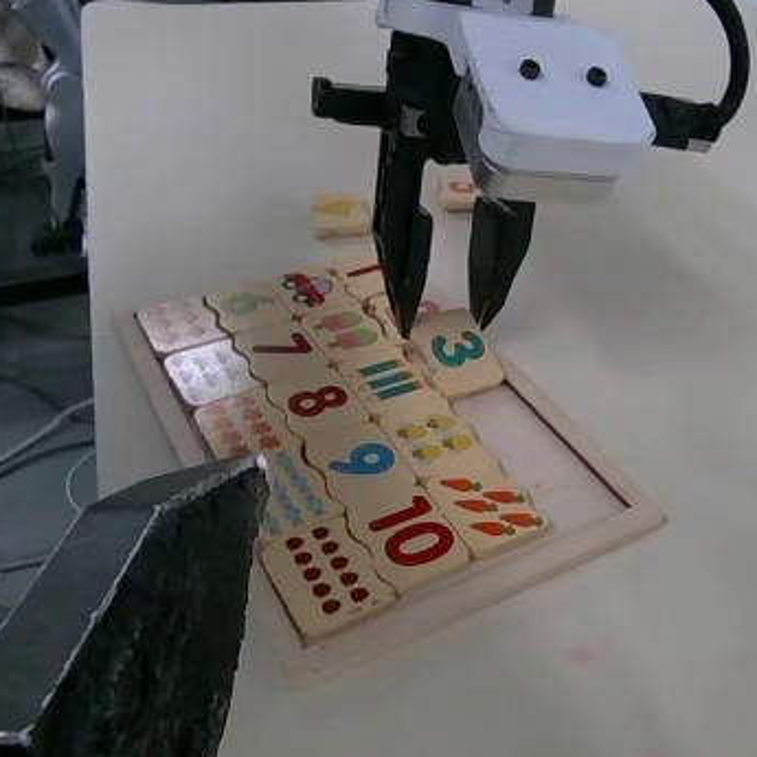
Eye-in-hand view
<question>Going by the photo, to move the number tile to where the puzzle board @ (x=499, y=442) is, would you go right or left?</question>
<answer>right</answer>
<question>If the robot picked up the puzzle board @ (x=499, y=442) and carried it over to the number tile, would it move up or down in the image?</question>
<answer>down</answer>
<question>Is the width of the number tile greater than 0.068 m? (yes/no)</question>
<answer>no</answer>
